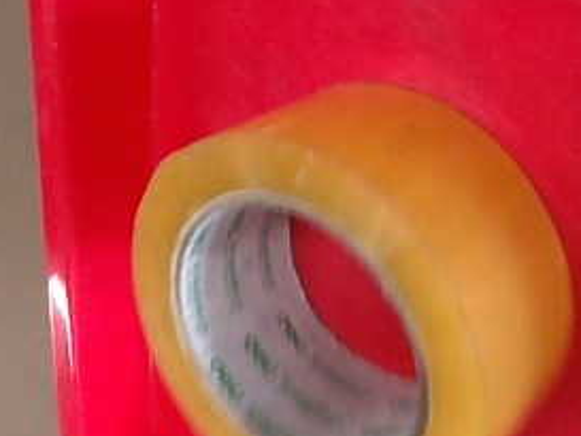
line length the point at column 64, row 271 to the tape @ column 407, row 303 = 15.9 centimeters
line length the point at column 118, row 422 to the point at column 579, row 403 = 20.0 centimeters
line length the point at column 518, row 215 to the point at column 339, row 86 = 6.2 centimeters
line length the point at column 435, row 58 to the point at column 552, row 101 = 3.2 centimeters
